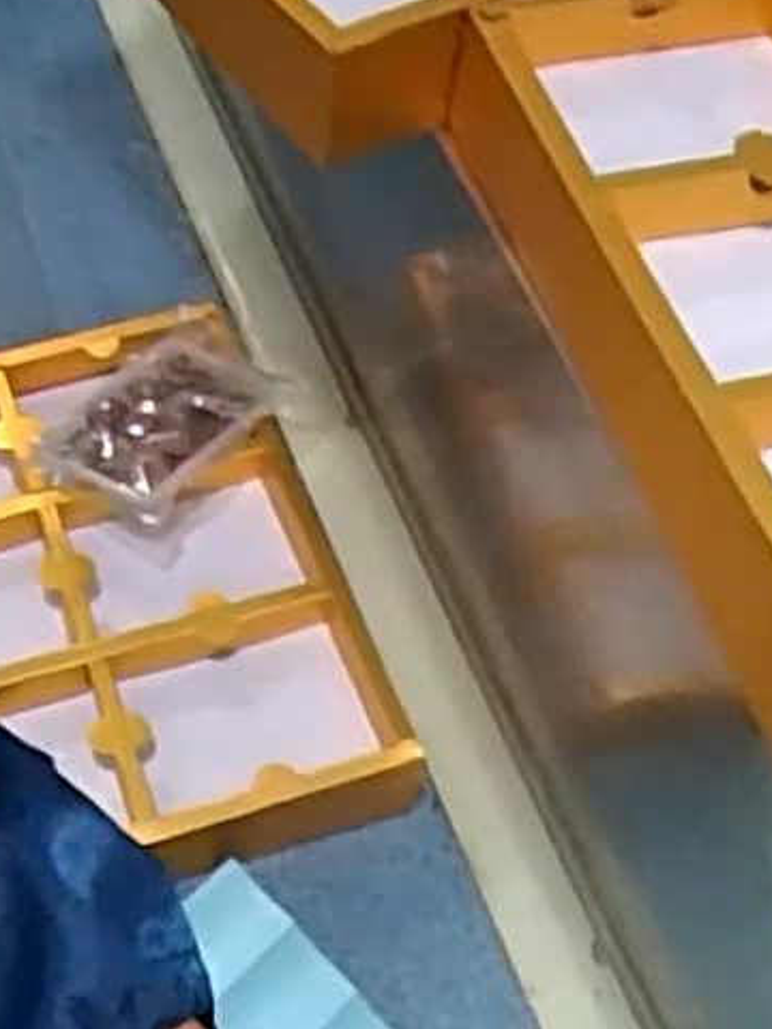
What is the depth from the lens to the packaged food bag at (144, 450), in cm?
117.3
